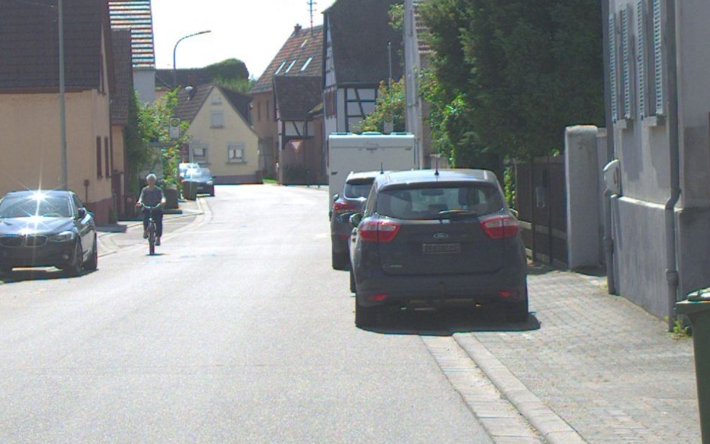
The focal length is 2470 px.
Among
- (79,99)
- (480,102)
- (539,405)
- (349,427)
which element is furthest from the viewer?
(79,99)

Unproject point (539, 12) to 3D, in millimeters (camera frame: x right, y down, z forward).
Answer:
(2873, -3235, 38598)

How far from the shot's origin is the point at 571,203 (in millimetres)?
37897

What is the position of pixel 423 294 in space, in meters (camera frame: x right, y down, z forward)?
(0.69, 0.73, 24.97)

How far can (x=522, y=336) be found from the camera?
23731 millimetres

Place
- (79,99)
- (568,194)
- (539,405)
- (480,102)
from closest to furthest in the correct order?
(539,405) → (568,194) → (480,102) → (79,99)

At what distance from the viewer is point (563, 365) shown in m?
20.1

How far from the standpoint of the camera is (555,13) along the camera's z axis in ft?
126

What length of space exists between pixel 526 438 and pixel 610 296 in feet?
46.7

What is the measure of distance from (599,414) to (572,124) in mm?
22533

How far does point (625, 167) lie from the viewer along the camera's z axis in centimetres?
2818

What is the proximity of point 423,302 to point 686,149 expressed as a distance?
3.59m

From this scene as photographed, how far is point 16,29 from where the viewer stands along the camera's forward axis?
79387mm

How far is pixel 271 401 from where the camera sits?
1715cm

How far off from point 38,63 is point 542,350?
58.5 meters

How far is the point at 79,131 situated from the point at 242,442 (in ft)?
212

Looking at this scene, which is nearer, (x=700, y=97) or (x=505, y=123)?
(x=700, y=97)

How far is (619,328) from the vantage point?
23616 mm

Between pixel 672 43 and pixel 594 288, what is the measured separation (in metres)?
7.27

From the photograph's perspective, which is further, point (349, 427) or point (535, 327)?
point (535, 327)

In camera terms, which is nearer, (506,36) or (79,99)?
(506,36)

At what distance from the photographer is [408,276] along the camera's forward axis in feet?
82.0

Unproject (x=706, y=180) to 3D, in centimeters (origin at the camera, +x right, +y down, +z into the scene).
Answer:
(308, -36, 2180)
